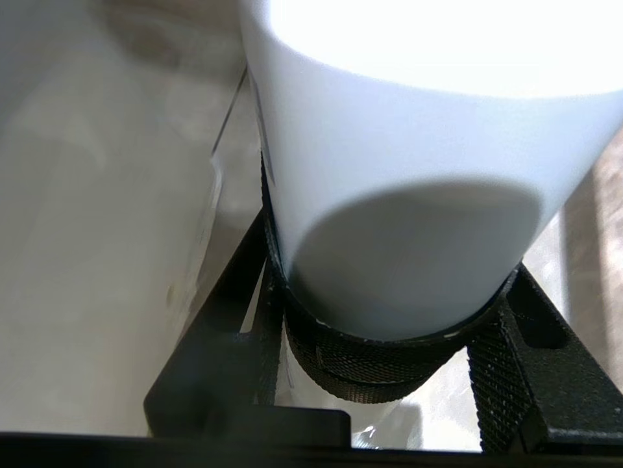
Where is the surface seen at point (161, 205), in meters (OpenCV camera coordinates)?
(-0.115, -0.022, 0.328)

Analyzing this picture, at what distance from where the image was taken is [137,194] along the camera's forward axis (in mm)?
325

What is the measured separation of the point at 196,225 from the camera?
0.332 meters

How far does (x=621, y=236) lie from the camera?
328 mm

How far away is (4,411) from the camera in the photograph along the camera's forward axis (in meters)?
0.258

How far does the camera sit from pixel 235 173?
0.359 meters

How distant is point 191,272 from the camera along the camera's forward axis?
0.319 m

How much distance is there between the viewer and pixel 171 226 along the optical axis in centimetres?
32.5

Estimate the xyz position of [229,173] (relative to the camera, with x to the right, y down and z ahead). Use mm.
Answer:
(-69, -50, 357)

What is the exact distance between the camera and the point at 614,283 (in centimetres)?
31.6

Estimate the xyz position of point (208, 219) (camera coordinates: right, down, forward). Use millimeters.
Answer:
(-81, -12, 337)

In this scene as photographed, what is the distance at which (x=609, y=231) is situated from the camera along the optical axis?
1.087 ft
